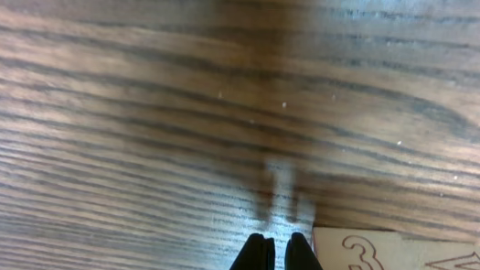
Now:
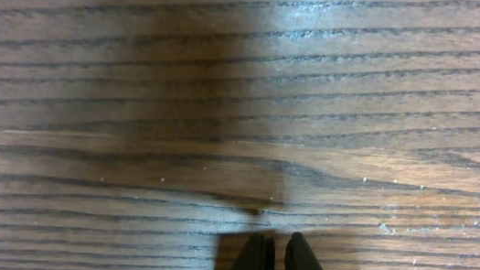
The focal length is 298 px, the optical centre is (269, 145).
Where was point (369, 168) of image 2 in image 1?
out of view
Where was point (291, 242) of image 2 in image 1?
on the gripper
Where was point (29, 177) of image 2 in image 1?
[148, 84]
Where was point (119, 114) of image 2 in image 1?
[252, 21]
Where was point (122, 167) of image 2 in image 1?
[243, 84]
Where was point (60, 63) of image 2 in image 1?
out of view
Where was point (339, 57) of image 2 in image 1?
out of view
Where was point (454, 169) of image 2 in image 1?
out of view
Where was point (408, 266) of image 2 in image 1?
out of view
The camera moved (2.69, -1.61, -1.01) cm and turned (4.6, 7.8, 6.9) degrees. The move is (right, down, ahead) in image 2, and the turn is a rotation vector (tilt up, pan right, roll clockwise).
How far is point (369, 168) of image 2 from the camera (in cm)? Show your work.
Match in image 1: out of view, so can't triangulate
Estimated depth ≈ 10.8 cm
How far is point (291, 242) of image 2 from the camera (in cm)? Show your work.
Match in image 1: it moves with the camera, so can't triangulate
Estimated depth ≈ 8.5 cm
